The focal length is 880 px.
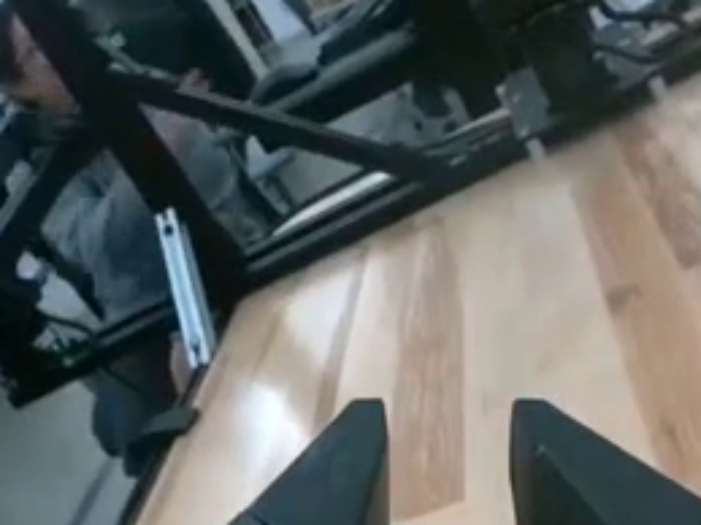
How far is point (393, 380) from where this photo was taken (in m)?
0.524

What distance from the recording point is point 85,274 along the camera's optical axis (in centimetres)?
98.3

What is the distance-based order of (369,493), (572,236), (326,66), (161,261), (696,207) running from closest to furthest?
(369,493)
(696,207)
(572,236)
(161,261)
(326,66)

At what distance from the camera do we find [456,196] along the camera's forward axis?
28.71 inches

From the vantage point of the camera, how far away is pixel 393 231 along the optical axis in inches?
29.14

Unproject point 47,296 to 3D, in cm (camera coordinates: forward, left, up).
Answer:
(97.7, 33.6, -3.8)

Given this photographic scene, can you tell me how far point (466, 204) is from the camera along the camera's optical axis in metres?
0.699

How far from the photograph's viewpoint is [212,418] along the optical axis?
2.025 feet

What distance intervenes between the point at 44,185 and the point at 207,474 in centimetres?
52.9

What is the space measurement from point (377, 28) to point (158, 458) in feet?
2.915

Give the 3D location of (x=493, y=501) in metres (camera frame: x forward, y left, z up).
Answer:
(0.385, -0.063, -0.106)

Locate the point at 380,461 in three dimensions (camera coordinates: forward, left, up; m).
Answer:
(0.087, -0.003, -0.020)

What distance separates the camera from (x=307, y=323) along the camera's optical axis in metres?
0.669

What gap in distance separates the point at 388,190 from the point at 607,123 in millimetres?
209

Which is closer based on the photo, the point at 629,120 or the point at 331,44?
the point at 629,120

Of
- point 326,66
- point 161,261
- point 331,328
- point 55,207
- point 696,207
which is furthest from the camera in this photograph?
point 326,66

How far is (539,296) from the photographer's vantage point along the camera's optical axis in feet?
1.696

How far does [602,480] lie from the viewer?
8.0 cm

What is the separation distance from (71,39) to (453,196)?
0.348 meters

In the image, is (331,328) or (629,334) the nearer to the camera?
(629,334)

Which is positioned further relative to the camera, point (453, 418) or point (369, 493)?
point (453, 418)

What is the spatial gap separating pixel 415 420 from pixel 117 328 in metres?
0.496

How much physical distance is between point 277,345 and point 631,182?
0.280 m
